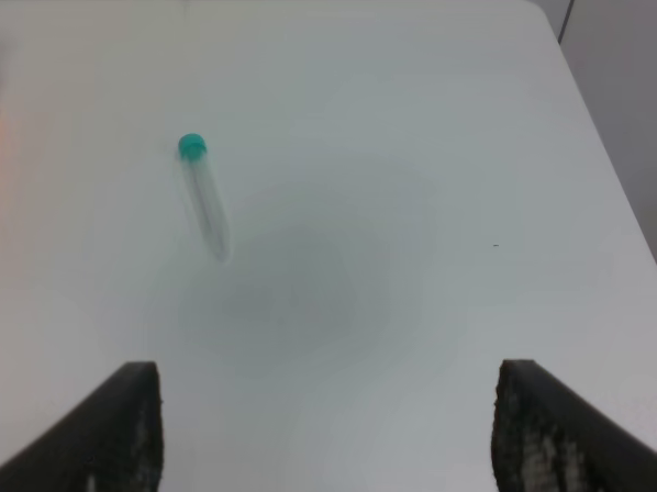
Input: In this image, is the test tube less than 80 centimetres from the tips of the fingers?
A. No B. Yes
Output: B
